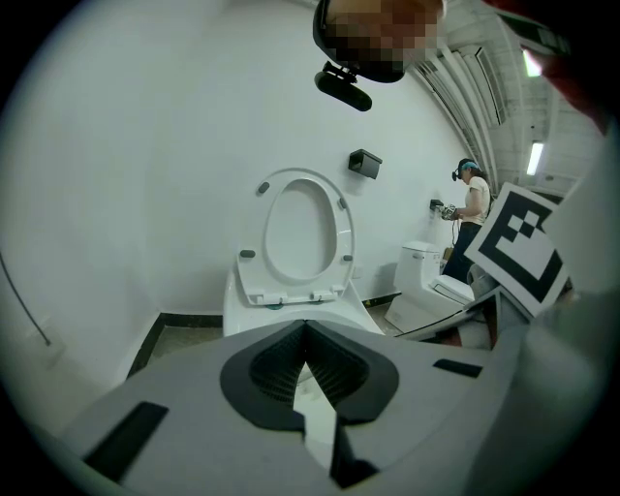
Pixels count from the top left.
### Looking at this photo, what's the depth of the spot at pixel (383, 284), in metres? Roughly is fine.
1.17 metres.

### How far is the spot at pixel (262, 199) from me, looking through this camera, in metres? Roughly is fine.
0.38 metres.

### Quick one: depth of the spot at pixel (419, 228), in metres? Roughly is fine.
1.23 metres.

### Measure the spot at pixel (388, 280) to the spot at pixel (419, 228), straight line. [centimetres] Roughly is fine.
61 centimetres.

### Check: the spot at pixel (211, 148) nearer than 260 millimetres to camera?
No.

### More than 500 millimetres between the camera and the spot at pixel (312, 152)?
Yes.

